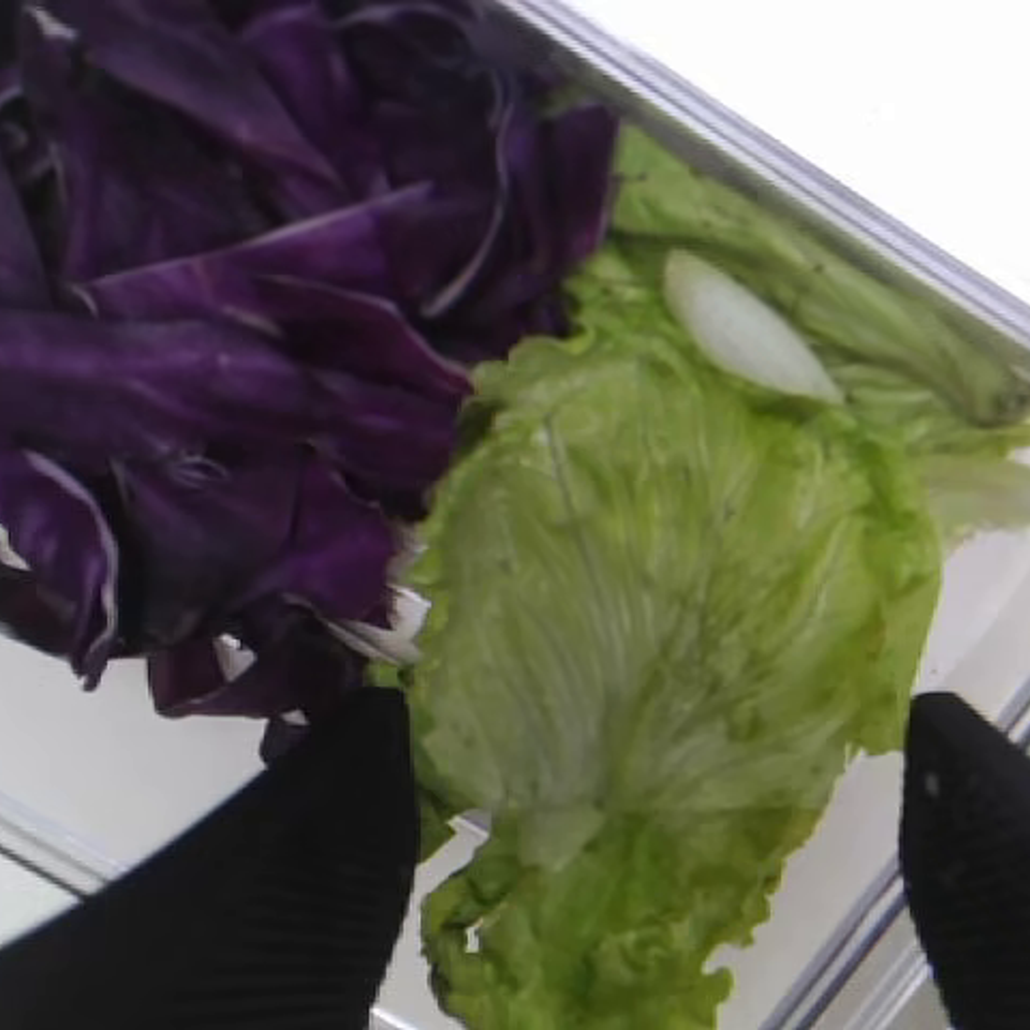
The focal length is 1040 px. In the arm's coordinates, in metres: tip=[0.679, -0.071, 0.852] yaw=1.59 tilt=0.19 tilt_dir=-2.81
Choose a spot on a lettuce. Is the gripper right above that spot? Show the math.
Lettuce: pixel (666, 646)
Where the gripper would land: (671, 658)
Offset right in the image: about -0.001 m
Offset up in the image: about 0.002 m
Image right, in the arm's axes = (cos(yaw), sin(yaw)) = (cos(1.59), sin(1.59)) = (-0.019, 1.000)
Image up, in the arm's axes = (-sin(yaw), cos(yaw)) = (-1.000, -0.019)
Move = offset right * image right + offset up * image up = -0.001 * (-0.019, 1.000) + 0.002 * (-1.000, -0.019) = (-0.002, -0.001) m
Goal = tip + move = (0.679, -0.071) + (-0.002, -0.001) = (0.677, -0.072) m
Length of the move = sqrt((-0.002)^2 + (-0.001)^2) = 0.002 m
Lined up (within 0.02 m)? 0.002 < 0.02, so yes
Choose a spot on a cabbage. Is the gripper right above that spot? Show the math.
Cabbage: pixel (207, 322)
Where the gripper would land: (671, 658)
Offset right in the image: about -0.065 m
Offset up in the image: about 0.048 m
Image right, in the arm's axes = (cos(yaw), sin(yaw)) = (cos(1.59), sin(1.59)) = (-0.019, 1.000)
Image up, in the arm's axes = (-sin(yaw), cos(yaw)) = (-1.000, -0.019)
Move = offset right * image right + offset up * image up = -0.065 * (-0.019, 1.000) + 0.048 * (-1.000, -0.019) = (-0.047, -0.066) m
Goal = tip + move = (0.679, -0.071) + (-0.047, -0.066) = (0.632, -0.137) m
Length of the move = sqrt((-0.047)^2 + (-0.066)^2) = 0.081 m
Lined up (within 0.02 m)? 0.081 >= 0.02, so no
